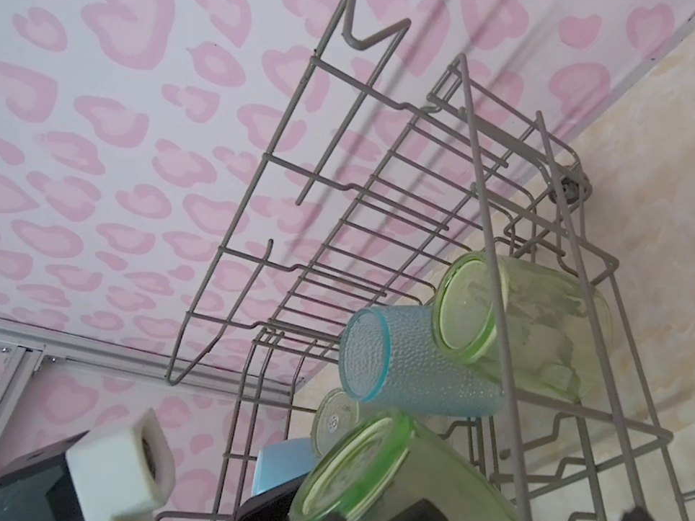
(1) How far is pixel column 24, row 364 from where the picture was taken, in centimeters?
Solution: 87.8 cm.
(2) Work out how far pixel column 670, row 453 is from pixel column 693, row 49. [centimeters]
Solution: 29.0 cm.
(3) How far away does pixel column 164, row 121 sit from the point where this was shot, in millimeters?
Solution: 558 mm.
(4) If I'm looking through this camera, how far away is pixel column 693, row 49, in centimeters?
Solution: 32.8 cm.
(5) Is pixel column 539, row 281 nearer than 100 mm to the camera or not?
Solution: No.
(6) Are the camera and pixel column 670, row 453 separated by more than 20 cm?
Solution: Yes.
